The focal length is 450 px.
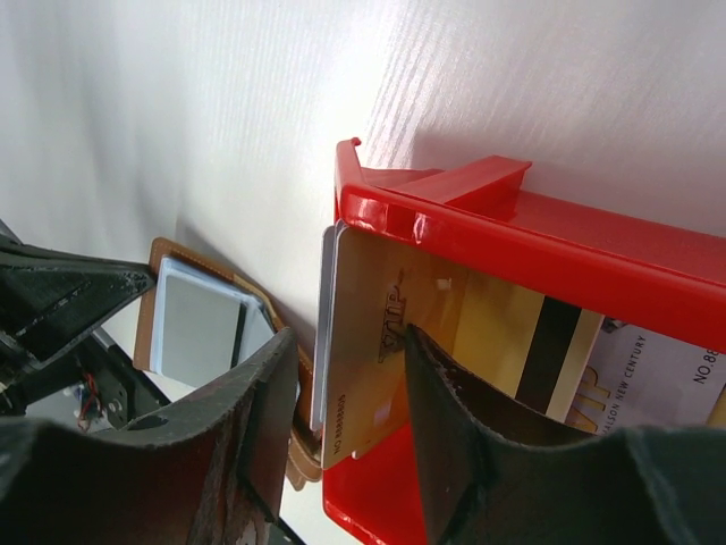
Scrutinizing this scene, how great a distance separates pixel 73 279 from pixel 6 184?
0.299m

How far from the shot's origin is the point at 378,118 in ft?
0.600

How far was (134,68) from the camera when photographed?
26.8 centimetres

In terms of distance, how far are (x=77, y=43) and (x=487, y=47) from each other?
0.287 meters

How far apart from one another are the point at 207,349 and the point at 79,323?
0.078 metres

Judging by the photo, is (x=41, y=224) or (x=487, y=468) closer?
(x=487, y=468)

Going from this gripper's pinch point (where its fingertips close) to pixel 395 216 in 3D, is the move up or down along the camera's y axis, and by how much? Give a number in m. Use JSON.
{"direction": "up", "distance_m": 0.033}

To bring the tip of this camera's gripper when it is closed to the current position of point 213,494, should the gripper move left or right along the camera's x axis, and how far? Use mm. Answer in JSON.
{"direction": "left", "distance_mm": 17}

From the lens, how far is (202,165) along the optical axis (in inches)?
10.21

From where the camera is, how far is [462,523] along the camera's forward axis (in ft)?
0.242

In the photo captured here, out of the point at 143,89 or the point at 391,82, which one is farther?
the point at 143,89

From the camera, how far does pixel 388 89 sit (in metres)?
0.176

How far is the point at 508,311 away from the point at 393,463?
0.074m

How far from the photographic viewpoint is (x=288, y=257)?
0.794 ft

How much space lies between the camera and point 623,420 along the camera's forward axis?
154 millimetres

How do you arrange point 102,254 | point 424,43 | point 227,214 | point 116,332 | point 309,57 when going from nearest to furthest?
1. point 424,43
2. point 309,57
3. point 227,214
4. point 102,254
5. point 116,332

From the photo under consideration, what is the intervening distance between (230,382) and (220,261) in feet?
0.644

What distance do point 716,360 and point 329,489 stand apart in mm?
132

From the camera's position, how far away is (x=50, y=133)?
0.362 meters

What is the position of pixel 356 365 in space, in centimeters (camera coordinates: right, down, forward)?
(-0.2, 2.6, 12.9)

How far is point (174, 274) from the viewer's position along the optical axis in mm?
266

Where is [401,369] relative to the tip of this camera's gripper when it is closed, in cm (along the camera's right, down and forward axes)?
(1.7, 1.2, 0.2)

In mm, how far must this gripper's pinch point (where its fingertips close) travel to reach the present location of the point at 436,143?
82

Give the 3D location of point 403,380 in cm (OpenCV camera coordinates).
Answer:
(1.4, 3.6, 15.5)

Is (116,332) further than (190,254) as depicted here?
Yes

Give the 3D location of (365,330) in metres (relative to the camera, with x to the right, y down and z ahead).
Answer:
(0.001, 0.016, 0.127)

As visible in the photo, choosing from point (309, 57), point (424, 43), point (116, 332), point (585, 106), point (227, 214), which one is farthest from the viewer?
point (116, 332)
